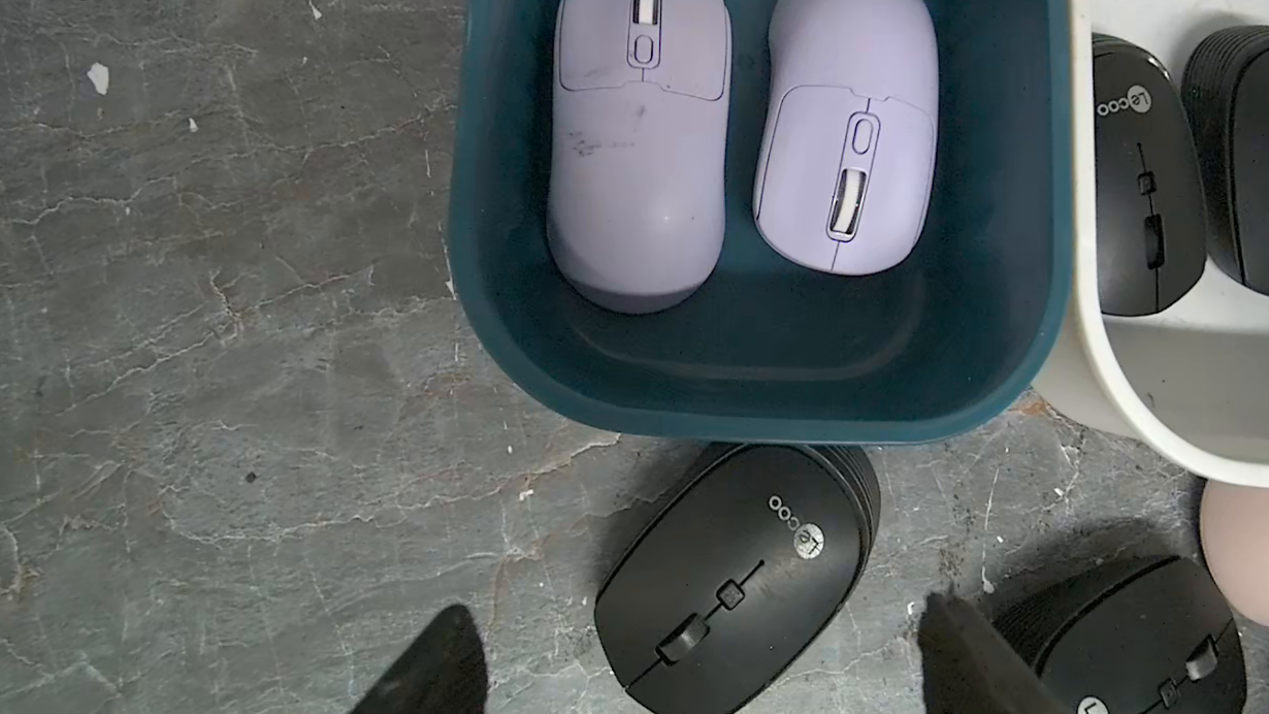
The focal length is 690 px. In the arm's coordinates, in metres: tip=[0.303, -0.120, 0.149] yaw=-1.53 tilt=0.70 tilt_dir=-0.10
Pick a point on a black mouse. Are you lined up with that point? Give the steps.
Black mouse: at (730, 585)
Going straight down, the gripper lands at: (660, 534)
Error right in the image ≈ 0.020 m
Error up in the image ≈ -0.013 m
Image right, in the arm's axes = (cos(yaw), sin(yaw)) = (cos(-1.53), sin(-1.53)) = (0.041, -0.999)
Image up, in the arm's axes = (-sin(yaw), cos(yaw)) = (0.999, 0.041)
Move = error right × image right + error up × image up = 0.020 × (0.041, -0.999) + (-0.013) × (0.999, 0.041) = (-0.012, -0.021) m
Target = tip + move = (0.303, -0.120) + (-0.012, -0.021) = (0.291, -0.141) m
Length of the move = √((-0.012)² + (-0.021)²) = 0.024 m
Lined up (within 0.02 m)? 0.024 ≥ 0.02, so no
